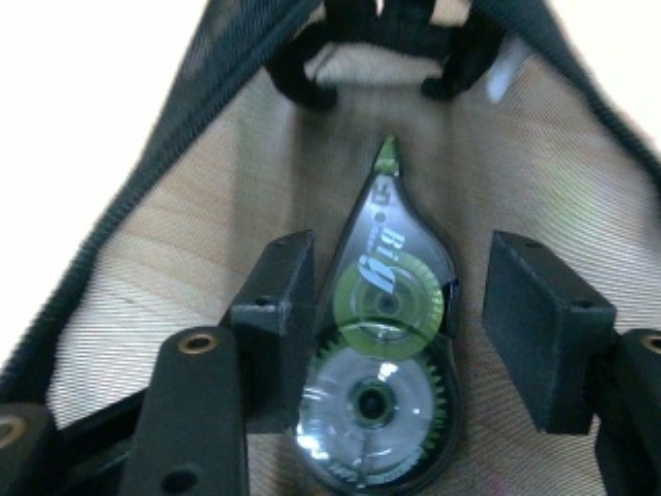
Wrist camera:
Prompt: Please report the distance between the lens and the spot at pixel (366, 52). Report lengths in metres. A rough figure will do. Digits only.
Response: 0.15

Prompt: For this image, determine the depth of the spot at pixel (110, 323). Report lengths in metres. A rough figure will do. Digits only.
Response: 0.14

Prompt: depth of the spot at pixel (269, 453)
Report lengths in metres. A rough figure will do. Digits only.
Response: 0.13

Prompt: camera to the spot at pixel (474, 360) distance pls
Report lengths in metres. A rough figure will do. Digits only.
Response: 0.13

Prompt: Find the distance between the spot at pixel (255, 302) and the camera. Report lengths in metres. A rough figure will do. Digits only.
Response: 0.07

Prompt: What is the direct line distance between the spot at pixel (21, 34) and the spot at pixel (474, 360)? Report lengths in metres. A rough figure will do. Digits only.
Response: 0.19

Prompt: I need the actual distance from the spot at pixel (255, 302) to the spot at pixel (269, 453), not the on-screen one. Report lengths in metres. A rough figure will do. Digits only.
Response: 0.08

Prompt: Next, the distance between the spot at pixel (110, 323) and the spot at pixel (263, 189). Report lengths in metres. A rough figure will do. Digits only.
Response: 0.06

